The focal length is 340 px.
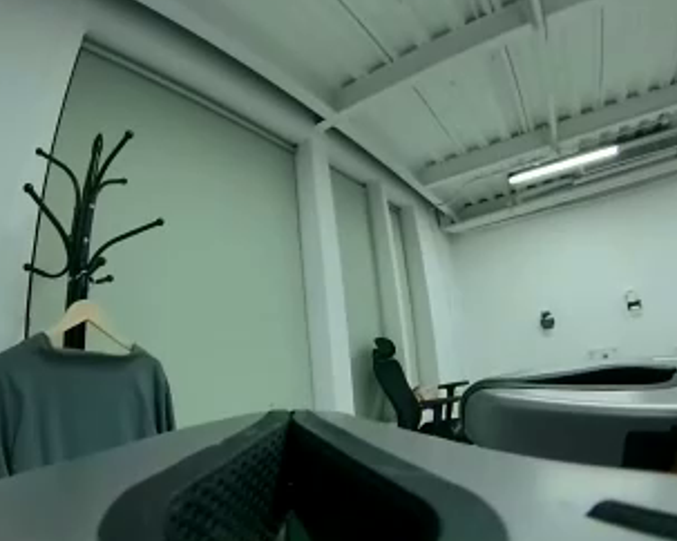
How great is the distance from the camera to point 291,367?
2027 millimetres

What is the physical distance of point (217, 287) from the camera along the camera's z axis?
1675 millimetres

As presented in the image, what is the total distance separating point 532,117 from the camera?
2.944m

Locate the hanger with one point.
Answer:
(92, 329)

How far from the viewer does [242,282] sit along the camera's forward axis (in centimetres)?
182.2

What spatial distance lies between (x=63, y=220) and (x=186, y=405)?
3.186ft

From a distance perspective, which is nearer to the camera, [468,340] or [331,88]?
[331,88]

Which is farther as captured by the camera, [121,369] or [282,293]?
[282,293]

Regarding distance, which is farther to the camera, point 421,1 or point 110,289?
point 421,1

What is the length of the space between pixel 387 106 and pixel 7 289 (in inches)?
110.47

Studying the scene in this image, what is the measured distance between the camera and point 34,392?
1.565 feet

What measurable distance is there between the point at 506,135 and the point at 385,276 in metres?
1.968

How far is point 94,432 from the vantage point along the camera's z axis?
0.562m

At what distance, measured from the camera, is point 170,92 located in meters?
1.602

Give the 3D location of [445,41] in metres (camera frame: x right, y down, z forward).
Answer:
(0.747, -1.480, 1.919)

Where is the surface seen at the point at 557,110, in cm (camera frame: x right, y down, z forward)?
(215.2, -148.1, 281.8)

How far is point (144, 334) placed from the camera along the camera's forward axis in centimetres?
128.6

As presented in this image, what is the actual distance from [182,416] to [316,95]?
2150 mm
